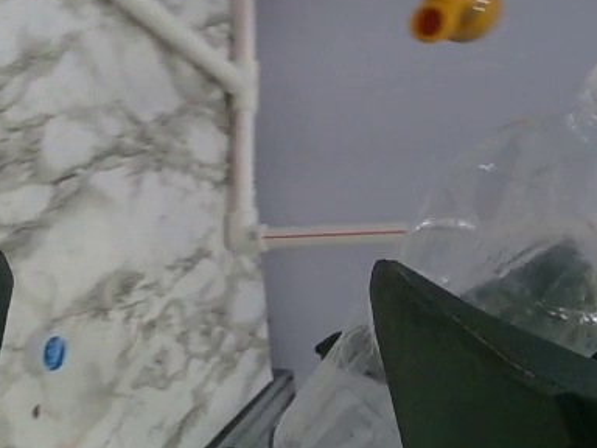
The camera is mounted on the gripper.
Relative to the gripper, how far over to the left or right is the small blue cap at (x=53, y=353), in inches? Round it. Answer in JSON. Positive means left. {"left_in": 4}
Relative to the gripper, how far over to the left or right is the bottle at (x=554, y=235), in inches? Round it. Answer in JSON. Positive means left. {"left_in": -4}
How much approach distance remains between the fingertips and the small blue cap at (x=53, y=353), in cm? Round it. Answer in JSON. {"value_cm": 11}
